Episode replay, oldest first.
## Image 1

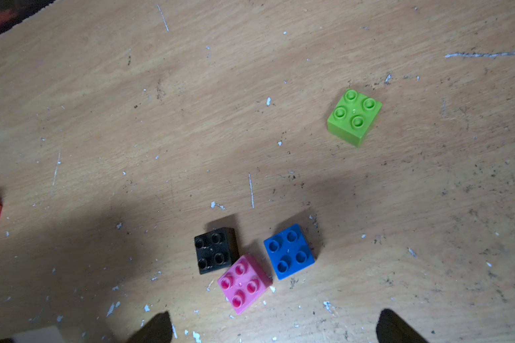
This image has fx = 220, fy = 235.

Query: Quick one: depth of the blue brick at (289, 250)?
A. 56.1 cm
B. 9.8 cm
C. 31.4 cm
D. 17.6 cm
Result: D
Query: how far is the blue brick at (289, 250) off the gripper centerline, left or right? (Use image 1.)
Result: 1.6 cm right.
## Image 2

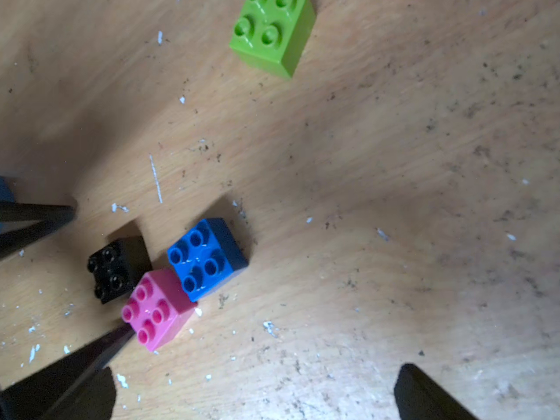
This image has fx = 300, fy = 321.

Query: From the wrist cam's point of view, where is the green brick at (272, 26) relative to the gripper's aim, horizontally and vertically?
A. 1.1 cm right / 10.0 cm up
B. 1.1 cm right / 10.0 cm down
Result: A
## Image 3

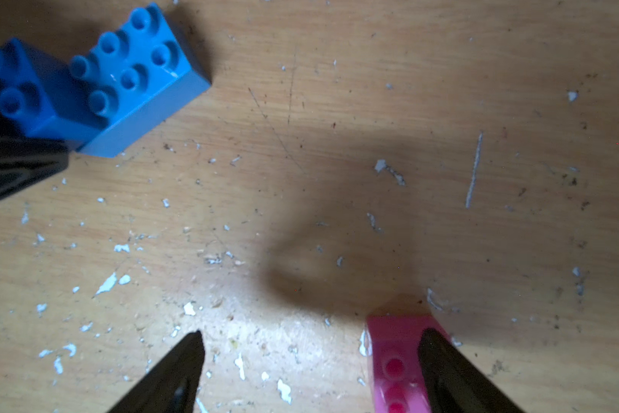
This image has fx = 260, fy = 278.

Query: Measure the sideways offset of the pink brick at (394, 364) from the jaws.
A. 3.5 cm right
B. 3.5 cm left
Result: A
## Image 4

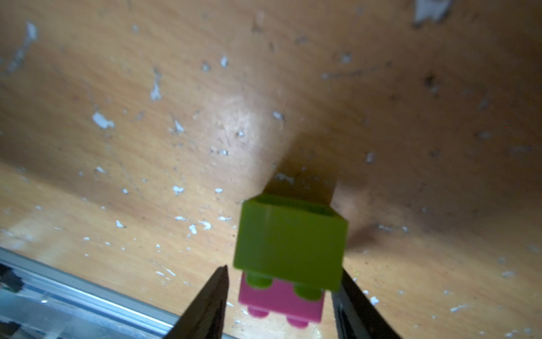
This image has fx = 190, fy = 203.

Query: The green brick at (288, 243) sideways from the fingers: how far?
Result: 0.5 cm right.
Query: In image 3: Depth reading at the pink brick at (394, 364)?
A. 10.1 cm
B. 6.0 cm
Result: A
